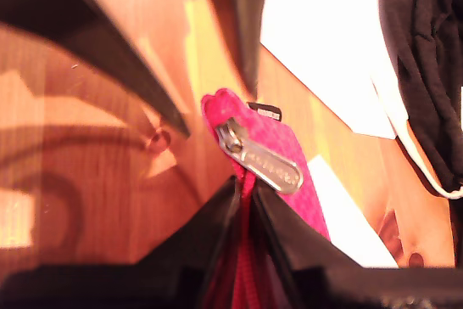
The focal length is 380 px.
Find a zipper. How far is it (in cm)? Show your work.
Position in the image: (280, 172)
Endpoints: (217, 126), (299, 187)
Size in pixels = sqrt((299 - 217)^2 + (187 - 126)^2) = 102 px
Real size ≈ 3.2 cm
Depth = focal length * real size / size in pixels = 380 * 3.2 / 102 = 11.9 cm
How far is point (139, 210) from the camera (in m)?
0.22
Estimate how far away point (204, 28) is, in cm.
27.6
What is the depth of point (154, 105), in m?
0.13
